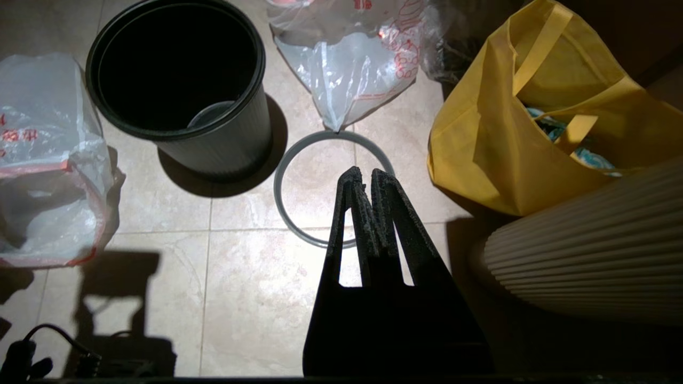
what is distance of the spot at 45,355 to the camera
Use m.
0.604m

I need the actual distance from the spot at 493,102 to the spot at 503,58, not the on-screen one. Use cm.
7.0cm

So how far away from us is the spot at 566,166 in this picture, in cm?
41.4cm

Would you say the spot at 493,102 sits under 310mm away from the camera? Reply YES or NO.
NO

